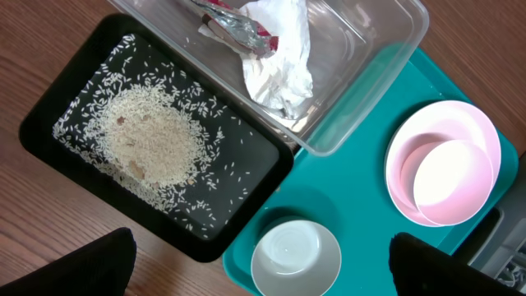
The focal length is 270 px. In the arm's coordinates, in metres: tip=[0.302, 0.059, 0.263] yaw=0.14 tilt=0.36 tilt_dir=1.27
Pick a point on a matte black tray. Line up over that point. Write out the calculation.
Matte black tray: at (260, 154)
Going straight down, the gripper lands at: (231, 148)
Error right in the picture: about 0.039 m
Error up in the picture: about -0.010 m
Picture right, in the arm's axes = (cos(yaw), sin(yaw)) = (cos(0.14), sin(0.14)) = (0.990, 0.140)
Picture up, in the arm's axes = (-sin(yaw), cos(yaw)) = (-0.140, 0.990)
Move = error right * picture right + error up * picture up = 0.039 * (0.990, 0.140) + (-0.010) * (-0.140, 0.990) = (0.040, -0.004) m
Goal = tip + move = (0.302, 0.059) + (0.040, -0.004) = (0.342, 0.055) m
Distance to move = sqrt(0.040^2 + (-0.004)^2) = 0.040 m
Already lined up (within 0.02 m)? 0.040 >= 0.02, so no
